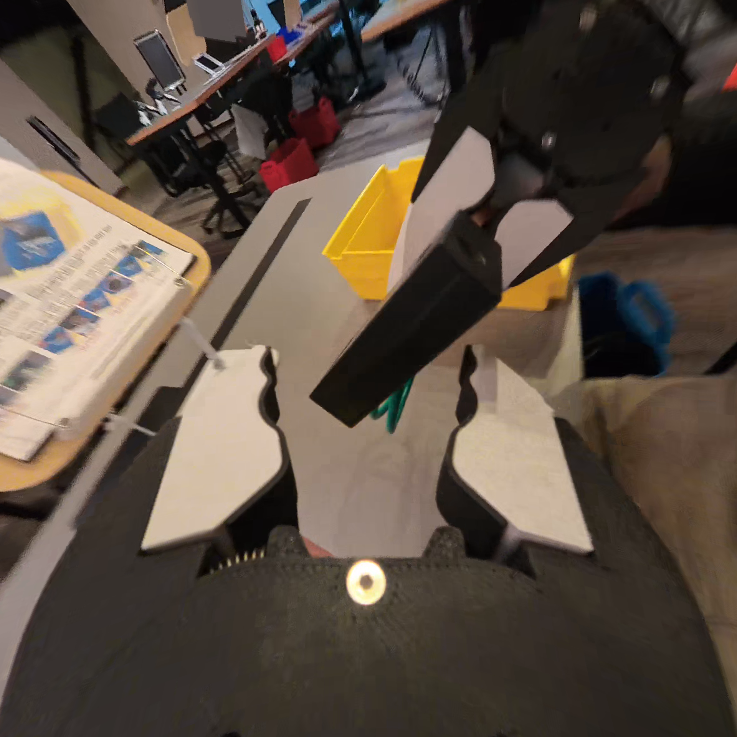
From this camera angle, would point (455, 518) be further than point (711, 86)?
No

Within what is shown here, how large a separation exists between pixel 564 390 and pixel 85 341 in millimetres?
510

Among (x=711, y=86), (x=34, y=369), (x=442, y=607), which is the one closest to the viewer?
(x=442, y=607)

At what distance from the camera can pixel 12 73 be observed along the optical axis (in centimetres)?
428.2

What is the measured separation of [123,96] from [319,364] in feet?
9.833

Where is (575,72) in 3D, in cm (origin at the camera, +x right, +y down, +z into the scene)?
(8.7, -12.4, 12.9)

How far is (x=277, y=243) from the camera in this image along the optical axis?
74.1 cm

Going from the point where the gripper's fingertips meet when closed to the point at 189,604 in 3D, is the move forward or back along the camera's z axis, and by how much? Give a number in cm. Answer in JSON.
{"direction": "back", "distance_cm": 9.6}

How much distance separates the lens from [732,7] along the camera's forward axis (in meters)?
0.094

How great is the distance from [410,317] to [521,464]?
5.1cm

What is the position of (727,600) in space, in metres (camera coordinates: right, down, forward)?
(0.241, 0.156, 0.207)

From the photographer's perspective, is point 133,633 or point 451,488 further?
point 451,488

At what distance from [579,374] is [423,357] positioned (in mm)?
282

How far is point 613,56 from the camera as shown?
0.126m

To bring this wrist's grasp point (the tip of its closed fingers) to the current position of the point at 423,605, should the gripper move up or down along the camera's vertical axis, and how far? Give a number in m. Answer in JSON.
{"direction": "down", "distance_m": 0.046}

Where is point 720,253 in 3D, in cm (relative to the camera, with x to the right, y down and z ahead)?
(116.4, -37.9, 102.3)

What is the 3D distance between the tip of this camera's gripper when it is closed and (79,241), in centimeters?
43.9

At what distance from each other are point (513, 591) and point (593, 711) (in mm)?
14

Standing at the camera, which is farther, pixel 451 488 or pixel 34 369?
pixel 34 369

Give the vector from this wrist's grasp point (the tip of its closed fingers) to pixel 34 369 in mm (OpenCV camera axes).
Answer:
(-344, 11, 175)

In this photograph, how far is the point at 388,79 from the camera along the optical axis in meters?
3.524

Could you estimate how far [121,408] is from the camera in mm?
1543

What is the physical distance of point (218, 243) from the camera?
2821 millimetres

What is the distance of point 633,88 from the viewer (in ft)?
0.418

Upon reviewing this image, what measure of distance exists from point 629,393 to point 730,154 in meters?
0.212

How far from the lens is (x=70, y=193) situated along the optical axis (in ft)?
1.262

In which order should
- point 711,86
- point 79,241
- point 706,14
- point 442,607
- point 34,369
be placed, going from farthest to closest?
point 711,86 → point 79,241 → point 34,369 → point 706,14 → point 442,607
